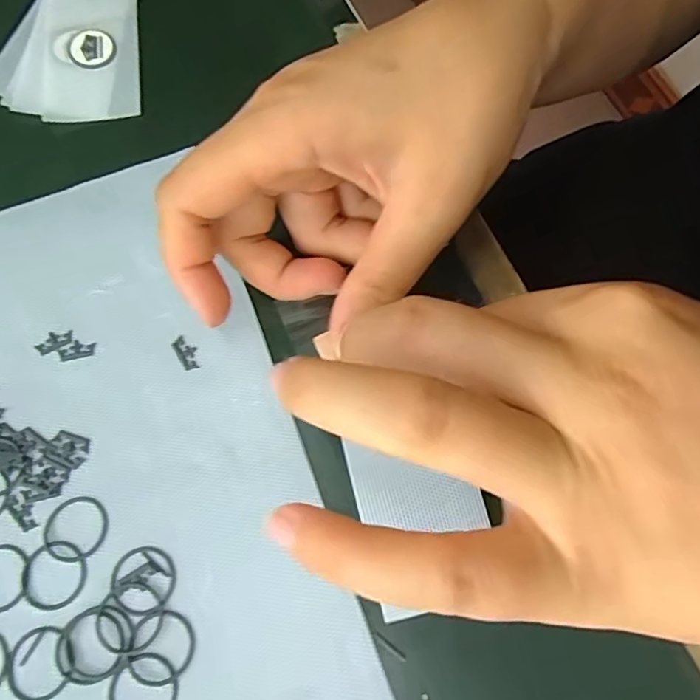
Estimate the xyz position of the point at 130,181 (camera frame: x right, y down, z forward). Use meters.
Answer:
(-0.090, -0.069, 0.224)

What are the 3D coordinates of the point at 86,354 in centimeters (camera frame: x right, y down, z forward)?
(-9.7, 0.2, 20.1)

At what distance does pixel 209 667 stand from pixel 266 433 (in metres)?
0.073

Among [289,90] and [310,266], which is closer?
[289,90]

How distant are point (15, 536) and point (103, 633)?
0.045m

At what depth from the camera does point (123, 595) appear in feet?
0.569

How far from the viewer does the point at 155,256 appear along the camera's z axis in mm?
211

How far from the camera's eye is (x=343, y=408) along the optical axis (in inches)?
4.40

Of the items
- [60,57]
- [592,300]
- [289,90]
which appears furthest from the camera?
[60,57]

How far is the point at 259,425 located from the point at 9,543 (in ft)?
0.294

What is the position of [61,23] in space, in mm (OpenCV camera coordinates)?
(-131, -148, 247)

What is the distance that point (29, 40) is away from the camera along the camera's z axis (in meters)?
0.246

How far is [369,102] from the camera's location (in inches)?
6.02

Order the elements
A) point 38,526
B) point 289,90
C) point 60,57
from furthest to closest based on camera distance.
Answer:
point 60,57
point 38,526
point 289,90

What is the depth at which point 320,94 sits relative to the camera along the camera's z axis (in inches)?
5.99

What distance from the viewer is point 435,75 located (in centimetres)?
15.4

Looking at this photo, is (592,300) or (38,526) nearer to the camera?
(592,300)

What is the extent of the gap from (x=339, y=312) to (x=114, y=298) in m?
0.089

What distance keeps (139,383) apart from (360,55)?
131mm

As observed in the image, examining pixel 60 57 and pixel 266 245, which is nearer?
pixel 266 245

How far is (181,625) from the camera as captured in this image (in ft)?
0.561

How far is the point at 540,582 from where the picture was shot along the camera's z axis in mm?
108

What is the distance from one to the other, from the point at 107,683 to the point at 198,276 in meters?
0.128
